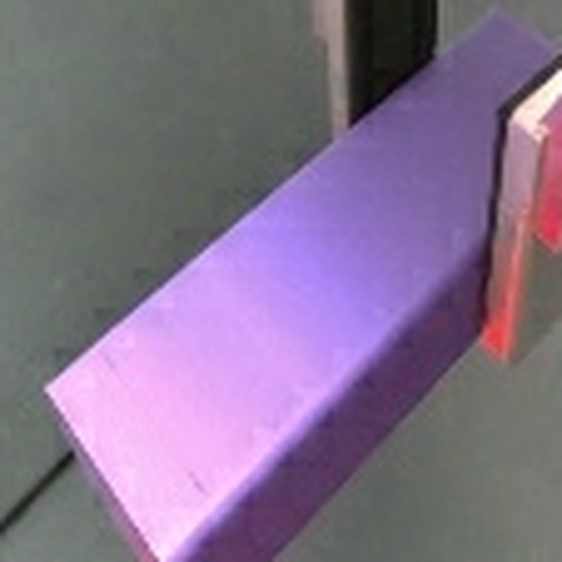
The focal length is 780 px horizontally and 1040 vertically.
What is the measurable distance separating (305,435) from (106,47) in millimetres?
299

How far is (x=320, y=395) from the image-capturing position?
13.0cm

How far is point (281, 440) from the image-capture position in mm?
127

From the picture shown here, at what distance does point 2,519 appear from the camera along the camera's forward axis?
36.8cm

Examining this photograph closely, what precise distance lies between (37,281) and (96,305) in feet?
0.091

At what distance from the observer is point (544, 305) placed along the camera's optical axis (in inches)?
5.79

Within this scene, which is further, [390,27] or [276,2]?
[276,2]

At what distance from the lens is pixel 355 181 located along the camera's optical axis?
15.4 centimetres

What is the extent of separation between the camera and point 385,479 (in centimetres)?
36.3

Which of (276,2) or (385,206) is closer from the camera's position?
(385,206)

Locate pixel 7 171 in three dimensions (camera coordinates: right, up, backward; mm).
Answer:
(-120, 35, -375)

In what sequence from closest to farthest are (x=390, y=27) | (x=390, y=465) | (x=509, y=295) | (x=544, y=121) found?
(x=544, y=121) < (x=509, y=295) < (x=390, y=27) < (x=390, y=465)

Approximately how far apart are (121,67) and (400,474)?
199 mm

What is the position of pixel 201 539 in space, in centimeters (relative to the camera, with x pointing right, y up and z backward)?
(-1.2, -3.0, -12.0)

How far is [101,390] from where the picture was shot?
5.28 inches

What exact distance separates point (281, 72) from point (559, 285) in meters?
0.308

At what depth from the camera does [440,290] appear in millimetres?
141

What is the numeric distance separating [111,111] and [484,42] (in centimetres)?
25.7

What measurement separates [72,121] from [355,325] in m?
0.281

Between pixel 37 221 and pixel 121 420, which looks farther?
pixel 37 221

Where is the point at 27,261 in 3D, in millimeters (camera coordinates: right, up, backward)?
(-114, 6, -377)

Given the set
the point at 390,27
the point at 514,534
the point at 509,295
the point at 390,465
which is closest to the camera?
the point at 509,295

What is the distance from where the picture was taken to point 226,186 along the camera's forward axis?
1.386 feet
